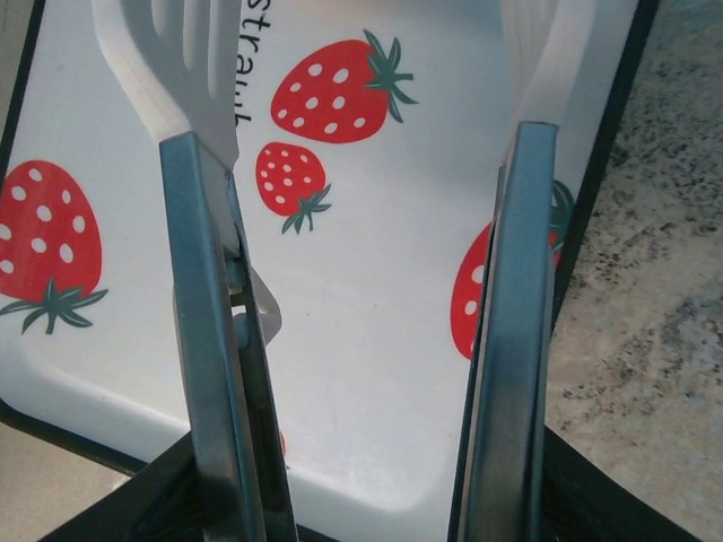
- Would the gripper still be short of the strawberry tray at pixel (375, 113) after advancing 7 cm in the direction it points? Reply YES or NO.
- YES
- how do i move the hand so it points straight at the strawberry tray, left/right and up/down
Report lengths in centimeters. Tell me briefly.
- Just 0.3 cm right and 4.3 cm up.
